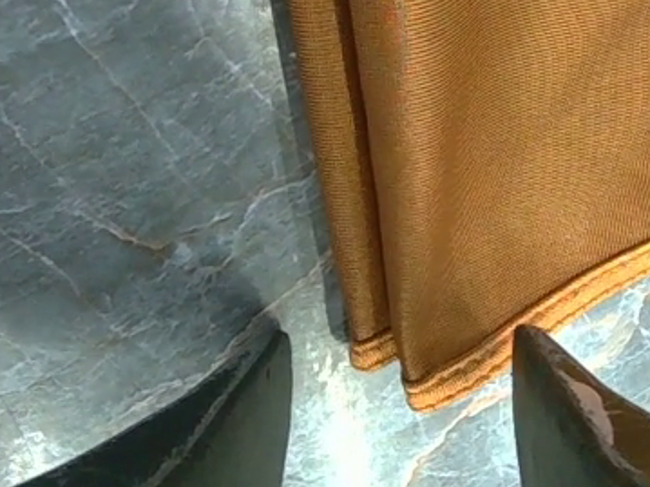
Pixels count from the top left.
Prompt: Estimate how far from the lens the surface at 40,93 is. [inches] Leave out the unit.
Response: 4.6

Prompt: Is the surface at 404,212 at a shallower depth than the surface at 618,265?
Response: Yes

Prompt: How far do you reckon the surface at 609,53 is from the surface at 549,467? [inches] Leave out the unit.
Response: 3.3

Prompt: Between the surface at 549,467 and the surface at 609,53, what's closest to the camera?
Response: surface at 549,467

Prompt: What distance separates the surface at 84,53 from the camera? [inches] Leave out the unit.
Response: 4.6

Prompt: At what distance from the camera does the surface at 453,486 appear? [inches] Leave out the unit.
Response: 7.6

